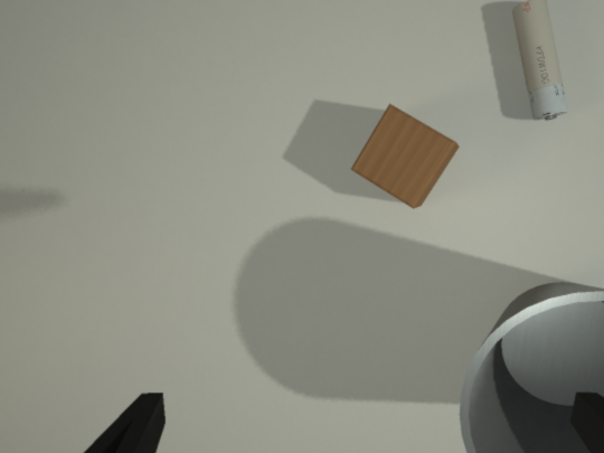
What distance is the cube @ (404,157) from the camera at (centimetres)? Format: JSON
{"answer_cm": 23.2}
What's the difference between how far the point at (328,426) is and how far the cup @ (545,383) is from the camera (centimetres)? Format: JSON
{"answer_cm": 4.1}
Which is farther out, the battery @ (539,59) or the point at (37,126)? Format: JSON
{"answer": "point at (37,126)"}
Is the point at (354,54) at less than 10 cm from the camera? Format: JSON
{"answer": false}
Seen from the camera, which is farther off, the point at (453,120) or the point at (44,171)? Format: JSON
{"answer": "point at (44,171)"}
what depth is the point at (118,337) at
Measure in centimetres. Format: JSON
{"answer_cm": 33.0}
